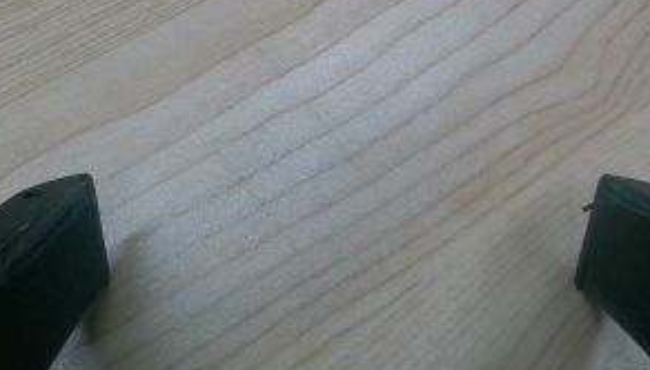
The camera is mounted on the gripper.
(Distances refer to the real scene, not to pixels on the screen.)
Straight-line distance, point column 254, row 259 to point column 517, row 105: 0.07 meters.
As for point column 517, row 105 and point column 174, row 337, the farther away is point column 517, row 105.
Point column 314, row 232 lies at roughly 0.10 meters from the camera.
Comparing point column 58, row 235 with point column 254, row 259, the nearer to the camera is point column 58, row 235.
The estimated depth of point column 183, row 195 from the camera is 0.10 meters.
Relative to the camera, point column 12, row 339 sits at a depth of 0.06 meters.
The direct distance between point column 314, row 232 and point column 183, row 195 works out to 0.03 meters.
